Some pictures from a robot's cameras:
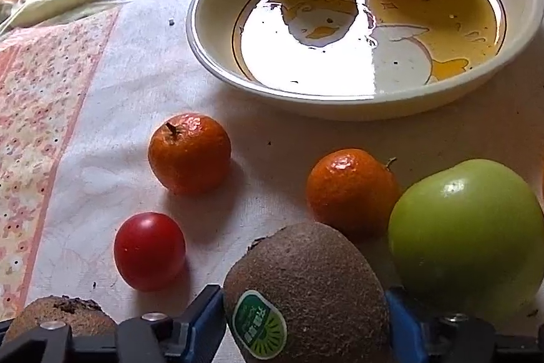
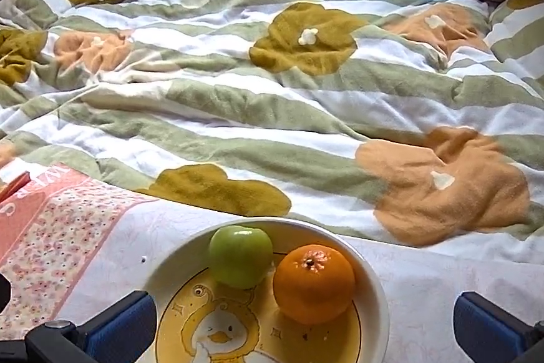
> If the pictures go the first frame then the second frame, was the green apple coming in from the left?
No
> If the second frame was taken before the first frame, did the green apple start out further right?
No
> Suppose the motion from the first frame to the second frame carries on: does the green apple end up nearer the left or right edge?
Left
